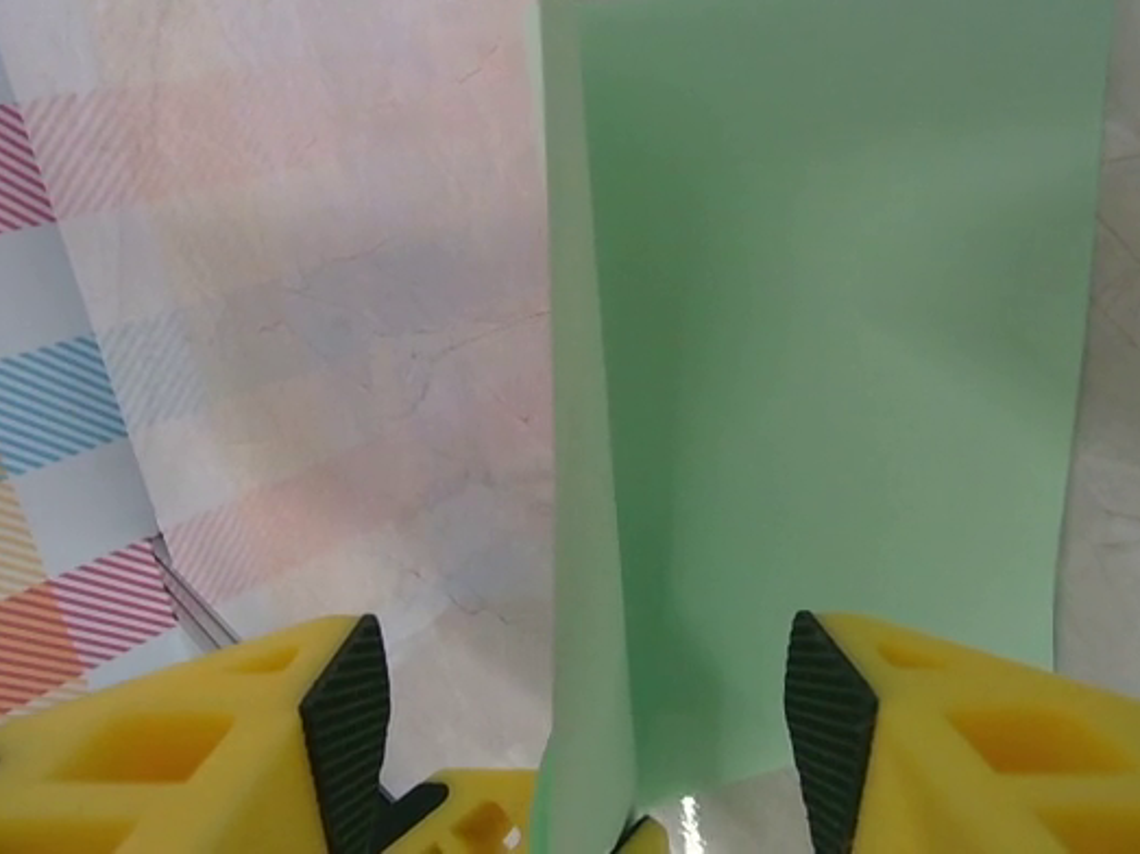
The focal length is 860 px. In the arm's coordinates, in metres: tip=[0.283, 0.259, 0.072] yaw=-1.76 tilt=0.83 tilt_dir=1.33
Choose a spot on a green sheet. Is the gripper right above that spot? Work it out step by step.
Green sheet: at (822, 201)
Where the gripper would land: (888, 446)
Gap right in the picture ≈ -0.014 m
Gap up in the picture ≈ 0.037 m
Picture right, in the arm's axes = (cos(yaw), sin(yaw)) = (cos(-1.76), sin(-1.76)) = (-0.188, -0.982)
Picture up, in the arm's axes = (-sin(yaw), cos(yaw)) = (0.982, -0.188)
Move = gap right × picture right + gap up × picture up = -0.014 × (-0.188, -0.982) + 0.037 × (0.982, -0.188) = (0.039, 0.007) m
Target = tip + move = (0.283, 0.259) + (0.039, 0.007) = (0.322, 0.266) m
Distance to move = √(0.039² + 0.007²) = 0.040 m
Lined up (within 0.02 m)? 0.040 ≥ 0.02, so no
